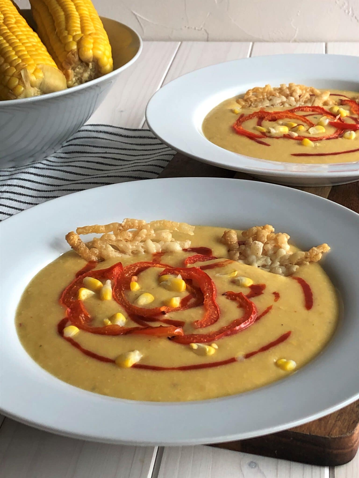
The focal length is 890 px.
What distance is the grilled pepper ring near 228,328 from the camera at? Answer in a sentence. Judging by eye, the grilled pepper ring near 228,328 is 0.439 metres from the camera.
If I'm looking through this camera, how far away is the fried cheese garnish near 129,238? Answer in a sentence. The fried cheese garnish near 129,238 has a depth from the camera of 0.509 metres.
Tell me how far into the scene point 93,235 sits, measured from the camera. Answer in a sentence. Point 93,235 is at a depth of 0.521 metres.
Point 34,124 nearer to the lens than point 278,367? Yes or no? No.
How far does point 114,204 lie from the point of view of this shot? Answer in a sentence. The range from the camera to point 114,204 is 0.544 metres.
